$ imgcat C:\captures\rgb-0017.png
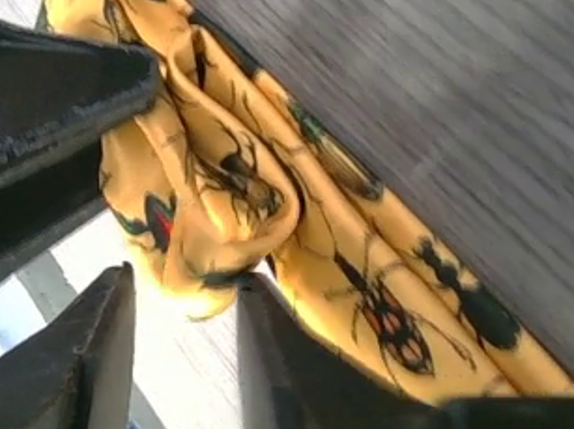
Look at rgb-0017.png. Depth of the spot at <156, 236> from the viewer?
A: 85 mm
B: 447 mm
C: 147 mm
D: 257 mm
C
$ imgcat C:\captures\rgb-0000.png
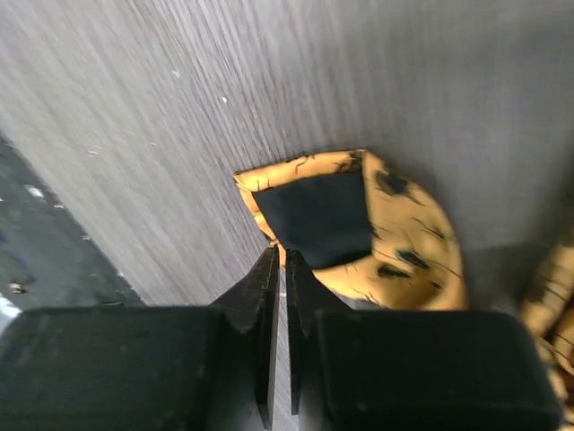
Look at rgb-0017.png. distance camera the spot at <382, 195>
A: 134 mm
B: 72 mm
A
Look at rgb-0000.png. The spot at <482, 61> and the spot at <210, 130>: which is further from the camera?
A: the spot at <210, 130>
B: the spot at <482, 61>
A
